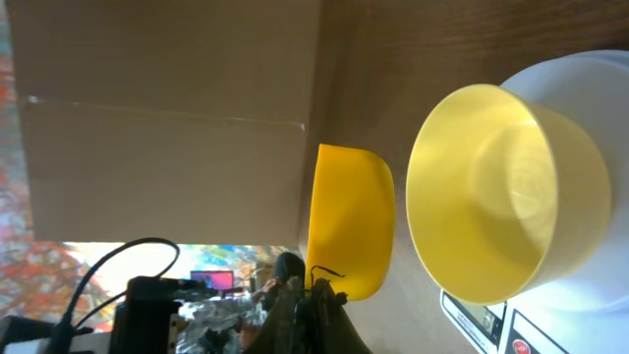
Prompt: What's the spatial distance between the scale seen at <566, 318> and the pale-yellow bowl seen at <509, 200>? (in centimetres) Just the number.
Response: 7.1

Prompt: What's the depth to the scale? (in centimetres) Just the number.
Response: 17.8

Prompt: Which one is less deep in the scene, the pale-yellow bowl or the bright yellow plastic scoop seen at <352, 207>?
Response: bright yellow plastic scoop

Prompt: How far should the jaws open to grab the pale-yellow bowl? (in centimetres) Just the number.
Response: 11.5

